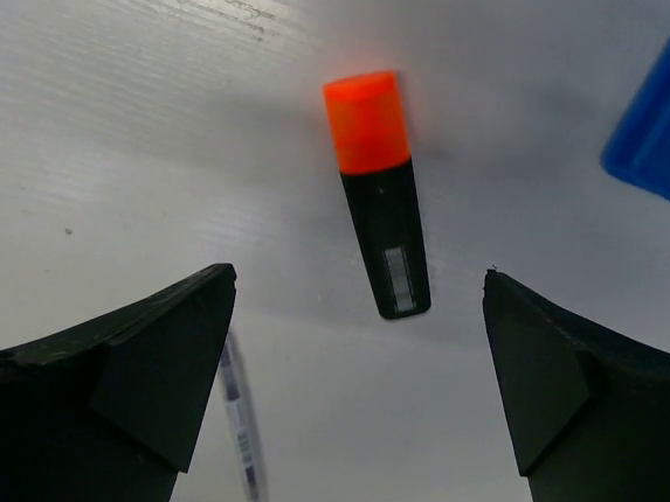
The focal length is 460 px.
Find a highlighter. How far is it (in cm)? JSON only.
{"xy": [365, 105], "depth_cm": 15.8}
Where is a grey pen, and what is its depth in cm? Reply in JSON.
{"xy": [237, 398], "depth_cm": 22.8}
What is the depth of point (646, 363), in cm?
7.3
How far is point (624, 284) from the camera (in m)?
0.22
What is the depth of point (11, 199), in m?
0.18
